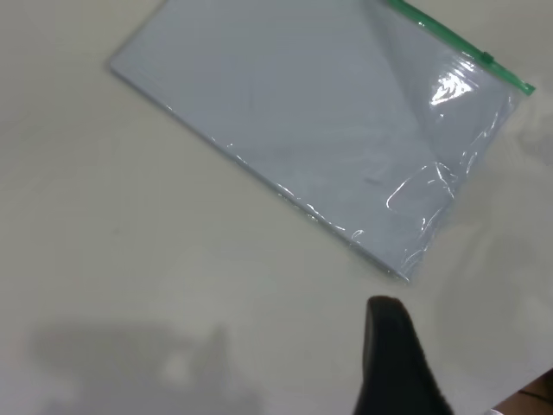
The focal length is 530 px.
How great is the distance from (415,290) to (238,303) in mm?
158

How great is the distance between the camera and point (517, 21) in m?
0.567

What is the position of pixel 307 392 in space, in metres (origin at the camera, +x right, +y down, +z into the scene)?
(0.020, 0.145, 0.431)

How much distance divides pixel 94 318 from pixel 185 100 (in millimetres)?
196

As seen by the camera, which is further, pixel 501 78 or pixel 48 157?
pixel 501 78

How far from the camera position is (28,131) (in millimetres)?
423

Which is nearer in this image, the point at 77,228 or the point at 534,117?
the point at 77,228

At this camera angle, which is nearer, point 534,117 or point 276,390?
point 276,390

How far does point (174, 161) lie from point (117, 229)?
0.074 metres

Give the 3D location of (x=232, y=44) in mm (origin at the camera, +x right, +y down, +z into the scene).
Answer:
(-46, -154, 483)

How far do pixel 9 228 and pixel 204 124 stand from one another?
17.4 cm

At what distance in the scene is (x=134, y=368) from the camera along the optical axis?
40.2 cm

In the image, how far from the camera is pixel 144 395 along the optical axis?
1.312ft

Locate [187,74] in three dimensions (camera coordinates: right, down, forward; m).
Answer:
(-0.084, -0.122, 0.467)

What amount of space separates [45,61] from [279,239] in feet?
0.794

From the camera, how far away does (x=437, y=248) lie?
0.484m

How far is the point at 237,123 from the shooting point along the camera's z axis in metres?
0.469

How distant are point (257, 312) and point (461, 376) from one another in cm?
18.7

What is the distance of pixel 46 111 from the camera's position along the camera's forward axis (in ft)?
1.410

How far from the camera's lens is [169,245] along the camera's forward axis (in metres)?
0.430

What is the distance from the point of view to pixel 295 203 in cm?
46.6
